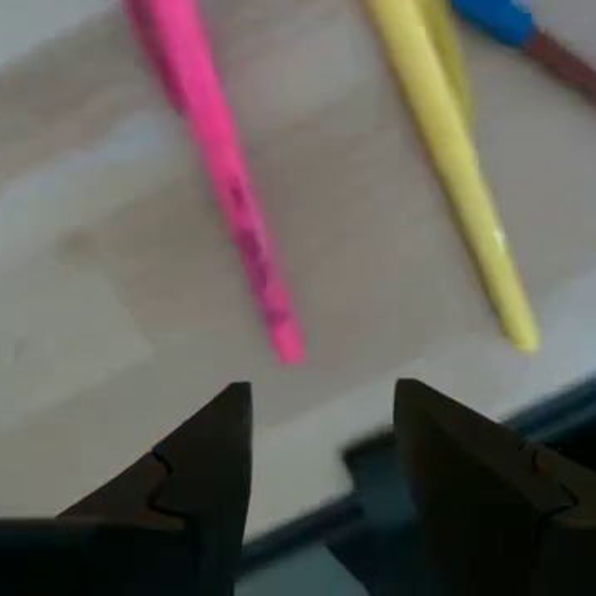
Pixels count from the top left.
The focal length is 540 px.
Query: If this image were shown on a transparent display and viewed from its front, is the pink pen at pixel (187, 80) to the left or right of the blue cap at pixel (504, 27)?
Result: Left
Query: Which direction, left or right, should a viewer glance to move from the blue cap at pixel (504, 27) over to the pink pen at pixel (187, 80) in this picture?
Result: Left
